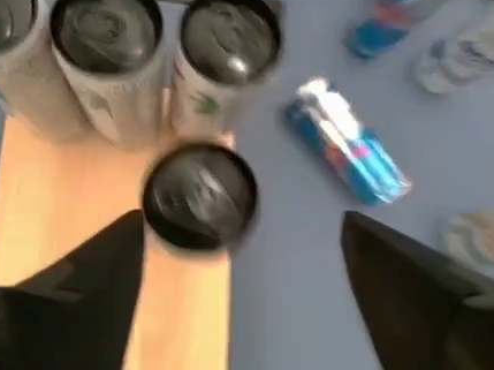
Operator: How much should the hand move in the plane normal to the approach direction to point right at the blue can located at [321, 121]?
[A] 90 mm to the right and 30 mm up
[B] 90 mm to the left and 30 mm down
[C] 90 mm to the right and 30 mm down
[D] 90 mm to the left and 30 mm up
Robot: C
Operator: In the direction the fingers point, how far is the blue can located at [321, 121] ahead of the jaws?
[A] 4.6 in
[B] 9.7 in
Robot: B
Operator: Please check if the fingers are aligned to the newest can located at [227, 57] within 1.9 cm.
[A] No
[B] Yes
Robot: A
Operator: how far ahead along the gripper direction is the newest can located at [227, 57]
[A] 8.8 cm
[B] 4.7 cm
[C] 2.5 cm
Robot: A
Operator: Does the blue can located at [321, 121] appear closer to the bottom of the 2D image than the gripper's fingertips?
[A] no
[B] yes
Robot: A
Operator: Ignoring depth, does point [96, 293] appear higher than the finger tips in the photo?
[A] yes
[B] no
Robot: B
